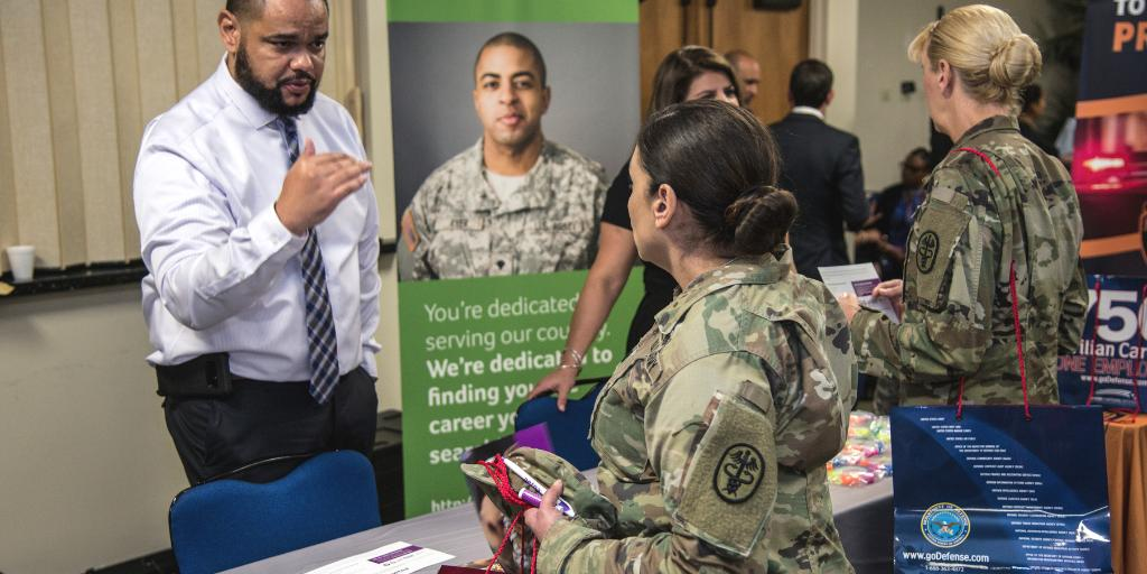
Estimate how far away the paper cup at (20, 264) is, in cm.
312.7
